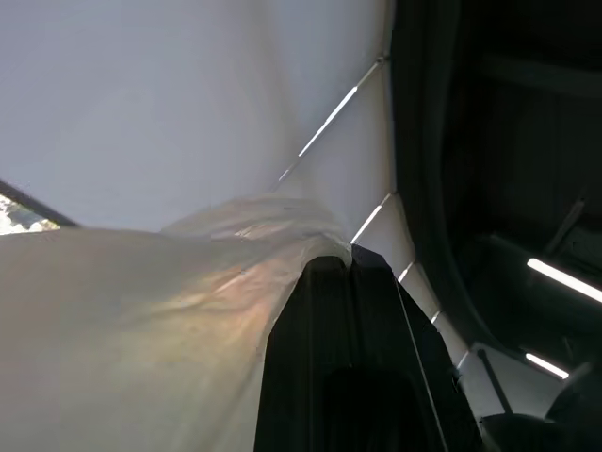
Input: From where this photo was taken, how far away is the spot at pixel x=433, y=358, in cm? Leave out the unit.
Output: 6.2
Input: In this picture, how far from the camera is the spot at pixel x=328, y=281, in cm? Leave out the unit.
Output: 7.7
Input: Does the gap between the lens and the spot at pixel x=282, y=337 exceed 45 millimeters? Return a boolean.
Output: True
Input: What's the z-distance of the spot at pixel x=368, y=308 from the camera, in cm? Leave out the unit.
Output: 7.1
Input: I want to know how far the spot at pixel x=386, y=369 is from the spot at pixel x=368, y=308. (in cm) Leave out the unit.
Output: 1.2
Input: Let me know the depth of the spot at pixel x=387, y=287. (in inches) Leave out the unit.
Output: 3.1
